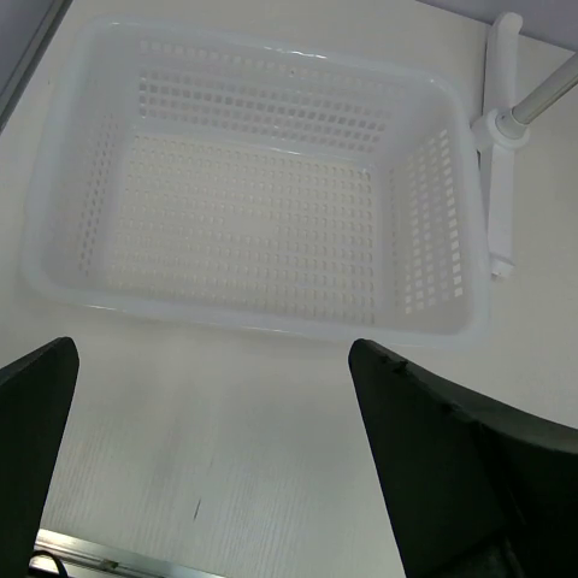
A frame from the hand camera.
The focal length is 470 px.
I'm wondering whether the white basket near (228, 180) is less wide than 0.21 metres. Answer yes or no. No
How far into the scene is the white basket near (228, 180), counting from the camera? ~0.47 metres
